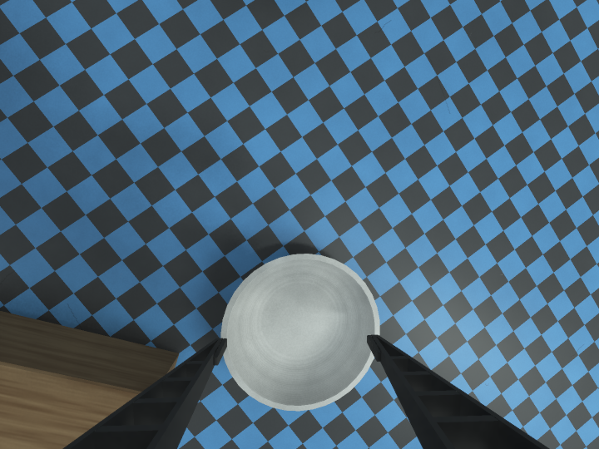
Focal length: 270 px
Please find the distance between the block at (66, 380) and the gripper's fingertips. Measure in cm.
About 10.3 centimetres.

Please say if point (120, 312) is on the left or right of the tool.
Left.

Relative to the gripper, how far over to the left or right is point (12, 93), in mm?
Left by 151 millimetres.

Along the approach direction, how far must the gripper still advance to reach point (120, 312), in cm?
About 2.1 centimetres.

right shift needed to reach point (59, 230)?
No.

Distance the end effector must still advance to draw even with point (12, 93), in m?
About 0.019 metres.

